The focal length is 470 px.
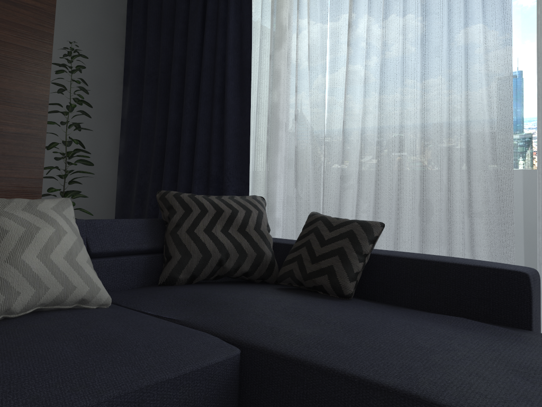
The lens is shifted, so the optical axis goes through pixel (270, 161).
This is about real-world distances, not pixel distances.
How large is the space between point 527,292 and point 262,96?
2.21 meters

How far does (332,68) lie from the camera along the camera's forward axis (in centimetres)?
304

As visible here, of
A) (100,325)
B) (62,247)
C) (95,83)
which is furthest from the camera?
(95,83)

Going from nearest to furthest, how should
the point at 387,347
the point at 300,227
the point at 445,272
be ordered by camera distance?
1. the point at 387,347
2. the point at 445,272
3. the point at 300,227

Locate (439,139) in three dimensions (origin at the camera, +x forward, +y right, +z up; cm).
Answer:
(260, 93, 12)

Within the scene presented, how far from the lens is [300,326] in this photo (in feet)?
4.86

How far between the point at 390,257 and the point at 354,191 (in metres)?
0.92

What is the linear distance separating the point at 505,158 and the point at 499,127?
16 centimetres

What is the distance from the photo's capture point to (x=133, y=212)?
162 inches

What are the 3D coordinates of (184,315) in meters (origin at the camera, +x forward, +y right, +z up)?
(1.64, -0.30, -0.54)

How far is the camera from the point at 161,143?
3.97 m

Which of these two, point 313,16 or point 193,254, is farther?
point 313,16

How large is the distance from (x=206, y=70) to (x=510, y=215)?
7.79 ft

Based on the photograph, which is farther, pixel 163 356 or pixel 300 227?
pixel 300 227

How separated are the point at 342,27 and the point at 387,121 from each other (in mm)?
720

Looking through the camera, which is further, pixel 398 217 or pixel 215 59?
pixel 215 59

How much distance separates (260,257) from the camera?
2228 mm

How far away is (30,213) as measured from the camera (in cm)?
163

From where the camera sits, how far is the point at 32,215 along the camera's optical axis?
5.34 ft

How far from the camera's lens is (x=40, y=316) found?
147 centimetres

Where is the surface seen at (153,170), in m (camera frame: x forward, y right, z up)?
(3.97, -1.00, -0.08)

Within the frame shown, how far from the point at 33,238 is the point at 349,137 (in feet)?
6.20

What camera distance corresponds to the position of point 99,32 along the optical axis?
422 centimetres
